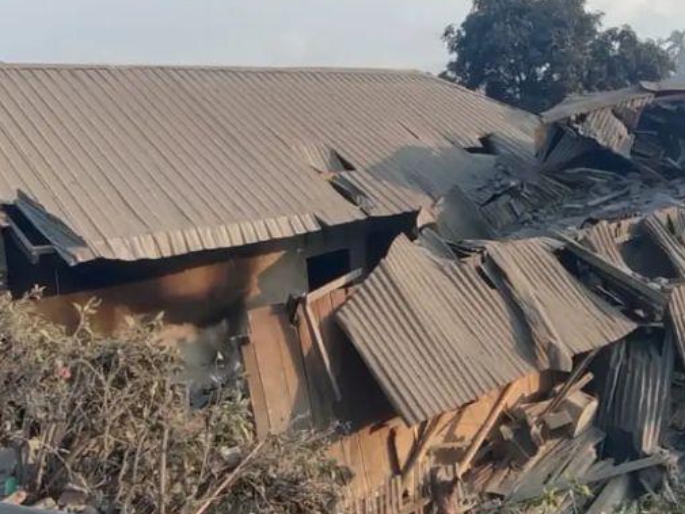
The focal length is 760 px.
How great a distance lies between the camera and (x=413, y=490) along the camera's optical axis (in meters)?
6.05

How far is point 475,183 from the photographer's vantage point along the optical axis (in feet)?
37.1

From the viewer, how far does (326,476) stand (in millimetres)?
4286

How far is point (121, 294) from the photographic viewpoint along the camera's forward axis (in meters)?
7.84

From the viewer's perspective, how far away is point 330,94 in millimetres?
13094

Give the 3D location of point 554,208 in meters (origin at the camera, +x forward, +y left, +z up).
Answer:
(11.09, -3.14, 0.72)

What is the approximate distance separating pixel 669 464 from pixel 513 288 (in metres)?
2.05

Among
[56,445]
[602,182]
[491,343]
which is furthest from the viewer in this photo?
[602,182]

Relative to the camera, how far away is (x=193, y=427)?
4076 millimetres

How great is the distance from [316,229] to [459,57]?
12748mm

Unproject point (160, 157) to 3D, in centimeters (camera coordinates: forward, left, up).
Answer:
(907, 215, 117)

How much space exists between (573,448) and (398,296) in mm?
2139

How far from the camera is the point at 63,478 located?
3828 mm

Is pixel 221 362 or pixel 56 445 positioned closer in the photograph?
pixel 56 445

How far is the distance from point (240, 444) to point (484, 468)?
2973 mm

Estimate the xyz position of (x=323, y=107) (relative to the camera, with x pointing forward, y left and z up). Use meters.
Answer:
(12.33, 0.30, 2.42)

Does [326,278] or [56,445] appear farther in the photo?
[326,278]

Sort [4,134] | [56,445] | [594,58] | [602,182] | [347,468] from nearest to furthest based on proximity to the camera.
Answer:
[56,445] → [347,468] → [4,134] → [602,182] → [594,58]

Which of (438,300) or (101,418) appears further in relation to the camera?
(438,300)

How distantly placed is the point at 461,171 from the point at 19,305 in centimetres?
779

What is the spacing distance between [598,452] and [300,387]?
3.09 m

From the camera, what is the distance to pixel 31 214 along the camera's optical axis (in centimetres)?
727

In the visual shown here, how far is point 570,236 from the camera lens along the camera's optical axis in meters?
8.24
